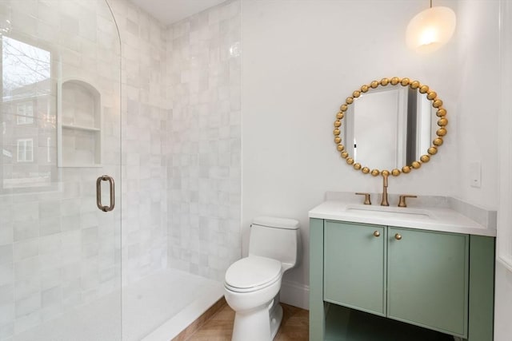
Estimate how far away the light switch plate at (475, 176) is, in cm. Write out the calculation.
Endpoints: (476, 162), (476, 187)
Real span ≈ 13.1 cm
Apparent span = 187 − 162 = 25 px
Focal length ≈ 230 px
Depth = focal length × real span ÷ apparent span = 230 × 13.1 ÷ 25 = 120.5 cm
